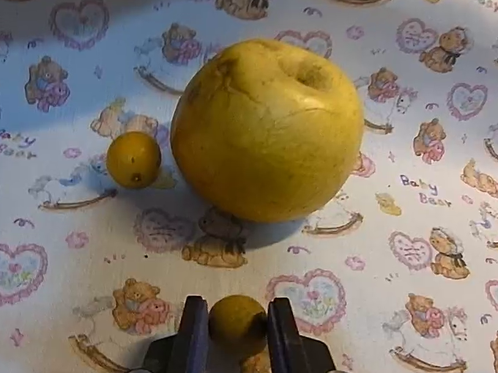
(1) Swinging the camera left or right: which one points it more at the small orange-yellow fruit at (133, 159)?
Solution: Left.
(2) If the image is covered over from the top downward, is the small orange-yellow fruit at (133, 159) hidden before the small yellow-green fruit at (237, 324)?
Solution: Yes.
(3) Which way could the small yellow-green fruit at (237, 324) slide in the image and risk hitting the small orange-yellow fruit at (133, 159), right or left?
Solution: Left.
